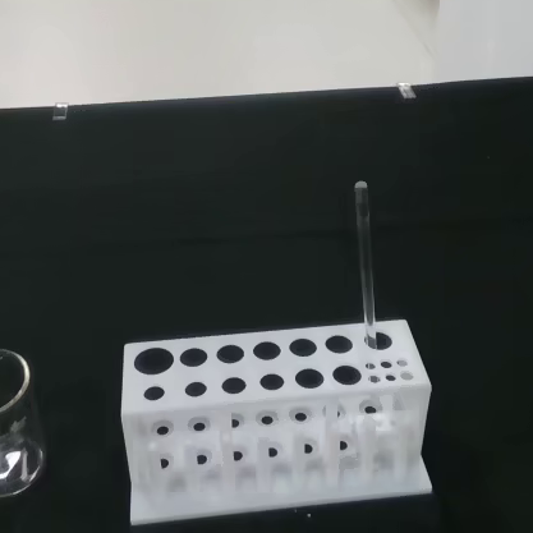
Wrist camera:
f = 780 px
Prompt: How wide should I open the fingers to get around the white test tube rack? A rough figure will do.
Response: 13 cm

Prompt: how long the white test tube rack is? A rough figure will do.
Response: 23 cm

